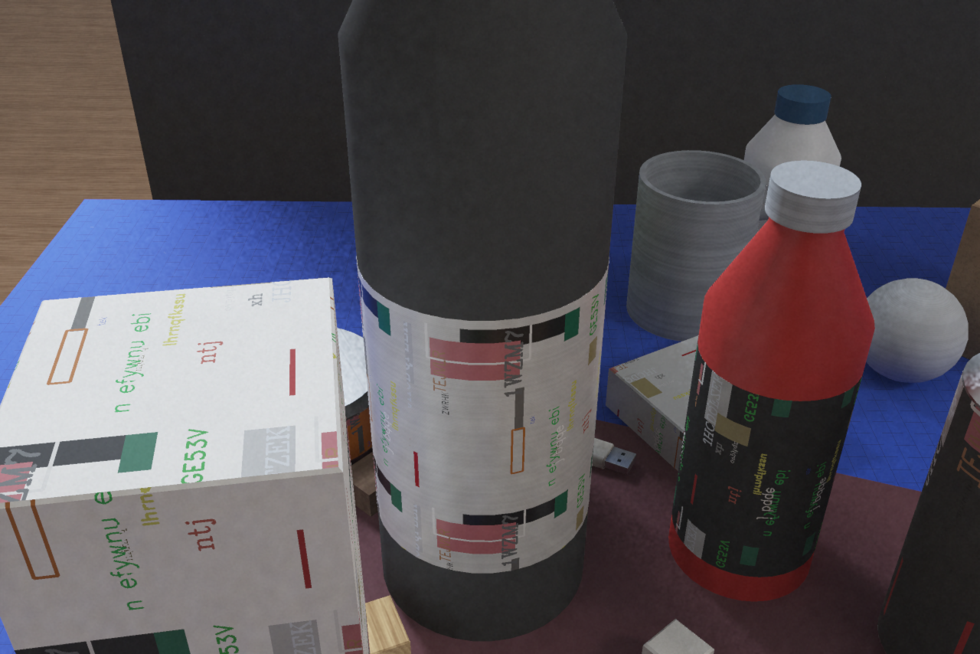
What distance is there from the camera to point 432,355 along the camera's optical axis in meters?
0.317

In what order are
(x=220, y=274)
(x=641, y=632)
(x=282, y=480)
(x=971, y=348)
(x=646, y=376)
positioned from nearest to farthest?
(x=282, y=480) < (x=641, y=632) < (x=646, y=376) < (x=971, y=348) < (x=220, y=274)

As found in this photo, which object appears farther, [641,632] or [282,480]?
[641,632]

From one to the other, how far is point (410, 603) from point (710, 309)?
16.8 centimetres

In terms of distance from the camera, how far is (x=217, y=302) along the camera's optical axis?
0.243 metres

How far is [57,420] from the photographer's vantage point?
20.5cm

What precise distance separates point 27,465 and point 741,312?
241mm

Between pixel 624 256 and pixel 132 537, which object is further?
pixel 624 256

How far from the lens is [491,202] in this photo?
28.3cm

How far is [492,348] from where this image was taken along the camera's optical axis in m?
0.311

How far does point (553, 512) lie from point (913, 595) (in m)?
0.136

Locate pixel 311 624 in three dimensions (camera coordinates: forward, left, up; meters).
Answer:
(0.216, 0.039, -0.066)

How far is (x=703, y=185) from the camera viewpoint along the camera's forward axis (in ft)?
1.924

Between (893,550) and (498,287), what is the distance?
24.8 centimetres

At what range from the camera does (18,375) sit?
0.217m

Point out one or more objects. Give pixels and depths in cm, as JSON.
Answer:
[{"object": "mug", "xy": [688, 234], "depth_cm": 53.3}]

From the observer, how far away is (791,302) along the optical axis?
0.338 metres

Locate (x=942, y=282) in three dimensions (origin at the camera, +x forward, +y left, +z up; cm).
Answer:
(62.7, -29.1, 2.9)
